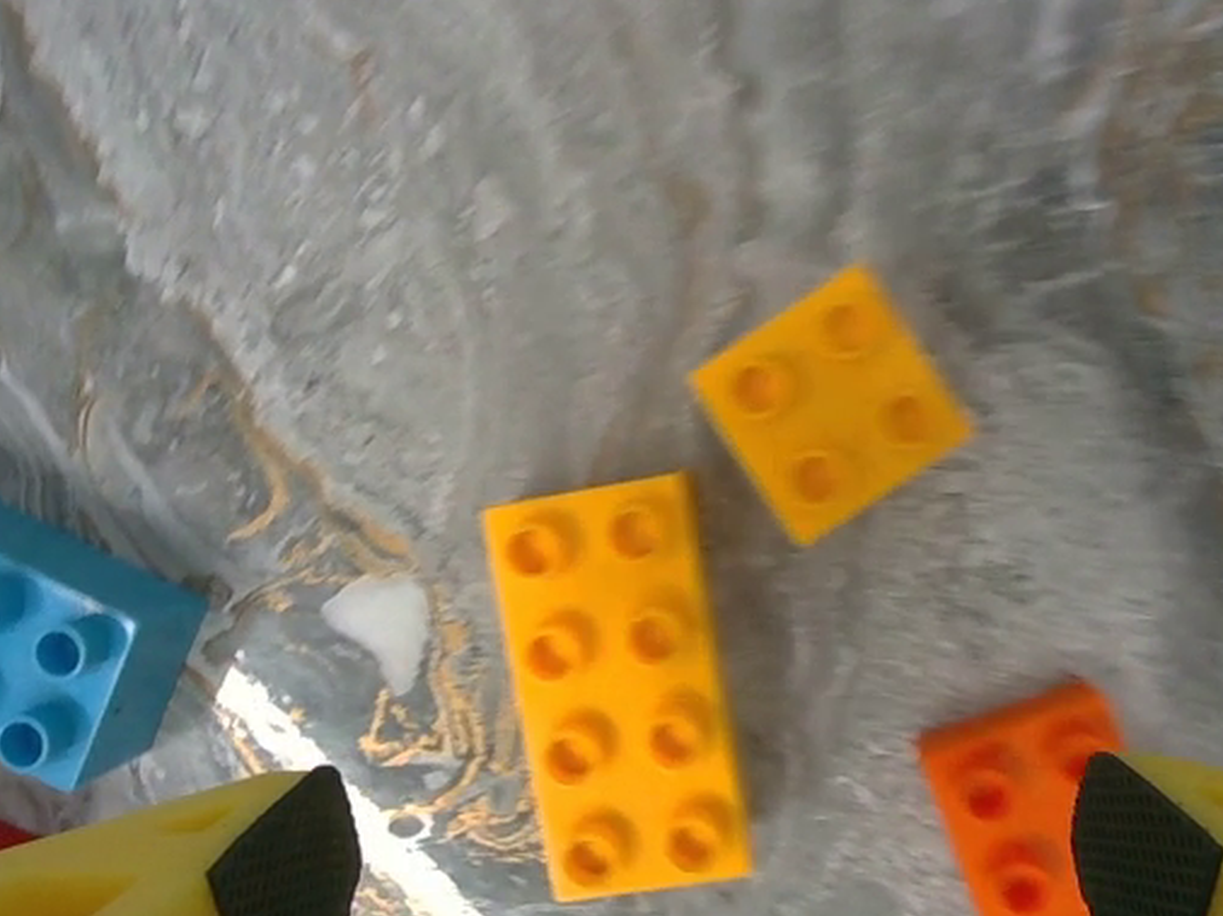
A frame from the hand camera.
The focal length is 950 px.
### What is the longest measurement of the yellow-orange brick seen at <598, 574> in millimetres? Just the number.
63

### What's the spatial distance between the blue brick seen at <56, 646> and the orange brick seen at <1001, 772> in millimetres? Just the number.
153

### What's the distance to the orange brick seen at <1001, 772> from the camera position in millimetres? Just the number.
149

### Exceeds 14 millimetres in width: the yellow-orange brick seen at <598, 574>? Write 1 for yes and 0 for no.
1

